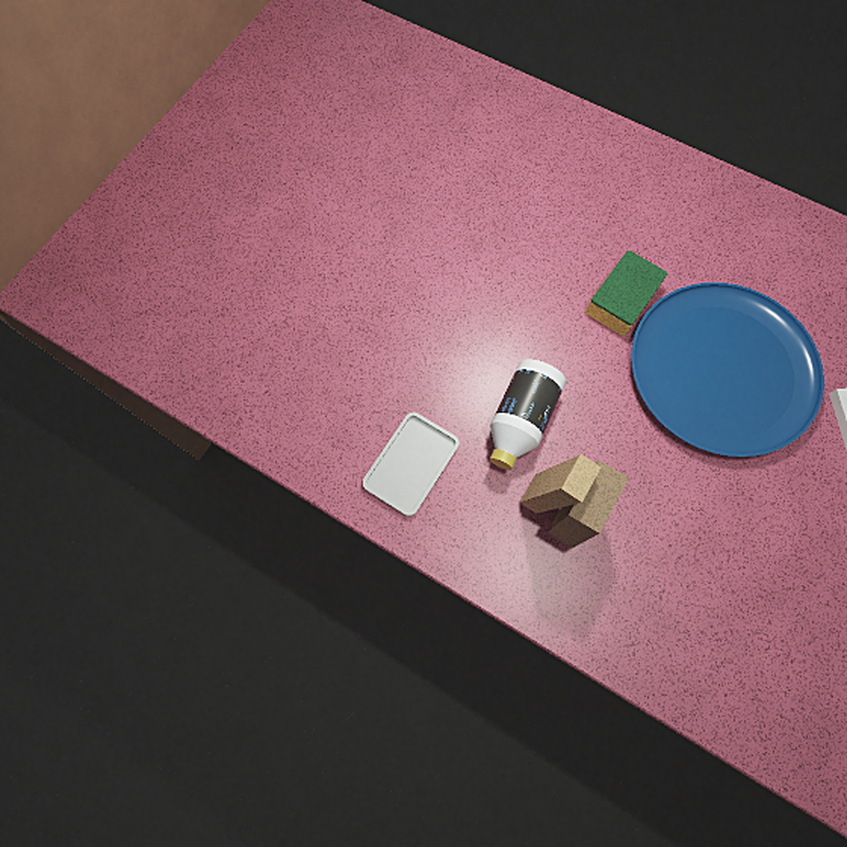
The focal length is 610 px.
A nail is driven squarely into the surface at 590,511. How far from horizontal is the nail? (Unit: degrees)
90
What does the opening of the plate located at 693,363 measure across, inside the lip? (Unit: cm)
24
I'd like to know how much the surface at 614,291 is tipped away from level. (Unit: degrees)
0
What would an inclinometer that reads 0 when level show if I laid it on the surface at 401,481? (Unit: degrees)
0
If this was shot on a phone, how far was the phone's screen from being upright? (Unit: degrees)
72
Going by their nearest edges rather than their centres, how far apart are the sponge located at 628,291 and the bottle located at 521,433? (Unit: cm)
12
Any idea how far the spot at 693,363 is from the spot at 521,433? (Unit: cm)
27
